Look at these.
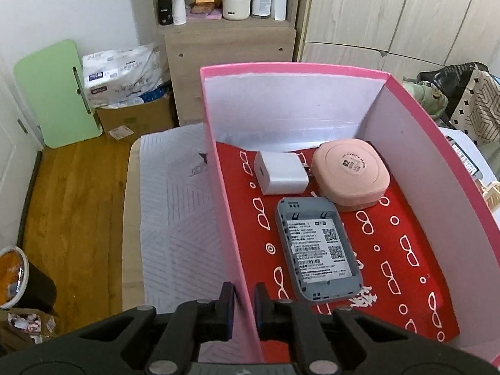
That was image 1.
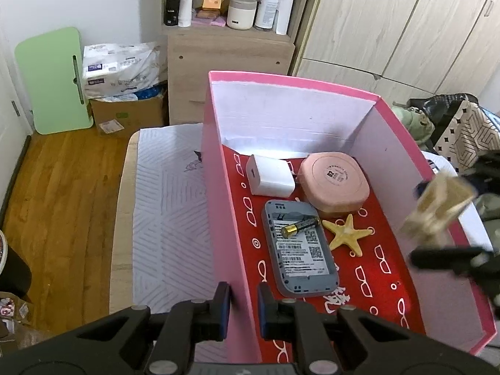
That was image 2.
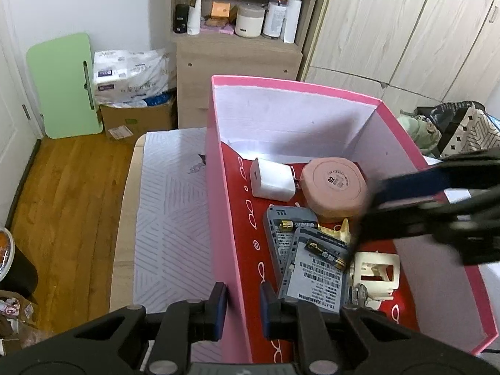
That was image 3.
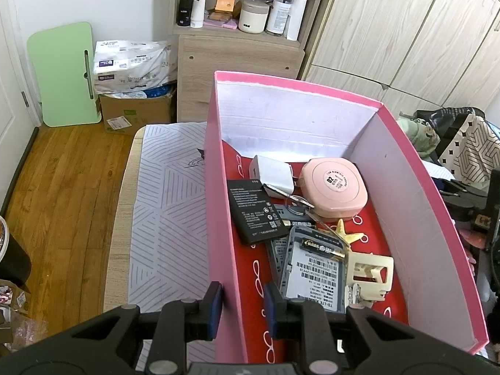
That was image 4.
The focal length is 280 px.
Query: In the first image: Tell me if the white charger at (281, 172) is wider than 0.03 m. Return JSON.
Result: {"estimate": true}
